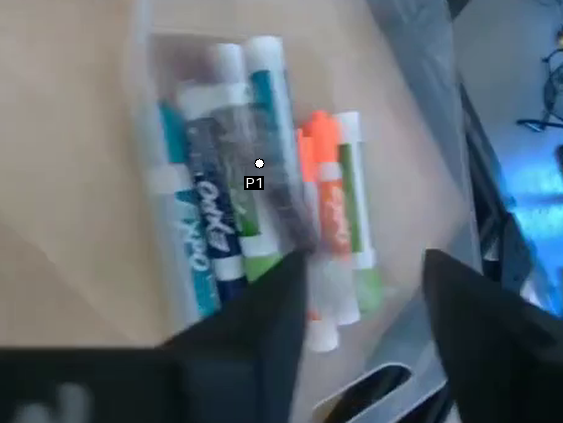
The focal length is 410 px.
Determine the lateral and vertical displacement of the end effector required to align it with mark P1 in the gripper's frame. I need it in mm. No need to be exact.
42 millimeters to the left; 11 millimeters up.
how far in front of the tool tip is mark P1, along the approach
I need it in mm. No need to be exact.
Roughly 75 millimeters.
